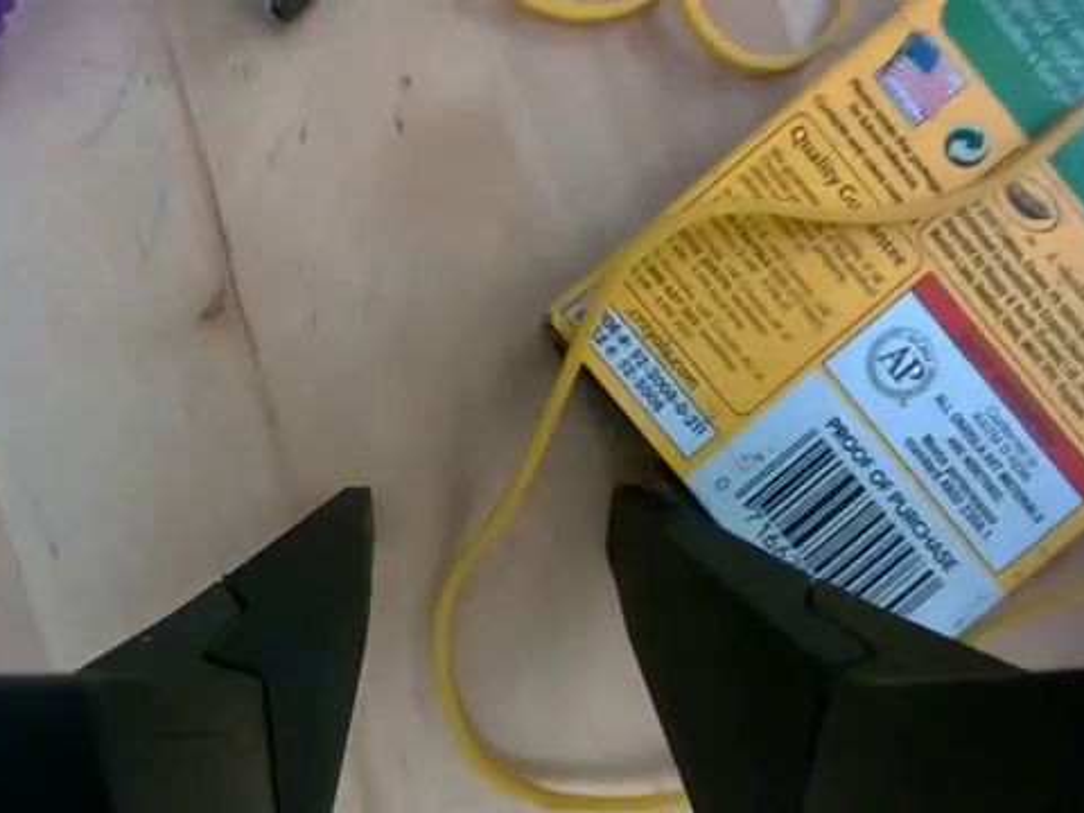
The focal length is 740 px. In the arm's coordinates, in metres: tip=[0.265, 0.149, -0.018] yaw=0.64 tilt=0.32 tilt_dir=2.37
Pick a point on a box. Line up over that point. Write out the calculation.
Box: pixel (886, 382)
Going straight down, the gripper lands at: (510, 527)
Error right in the picture ≈ 0.050 m
Error up in the picture ≈ 0.022 m
Picture right, in the arm's axes = (cos(yaw), sin(yaw)) = (cos(0.64), sin(0.64)) = (0.802, 0.597)
Picture up, in the arm's axes = (-sin(yaw), cos(yaw)) = (-0.597, 0.802)
Move = error right × picture right + error up × picture up = 0.050 × (0.802, 0.597) + 0.022 × (-0.597, 0.802) = (0.027, 0.047) m
Target = tip + move = (0.265, 0.149) + (0.027, 0.047) = (0.292, 0.196) m
Distance to move = √(0.027² + 0.047²) = 0.054 m
Lined up already (within 0.02 m)? 0.054 ≥ 0.02, so no
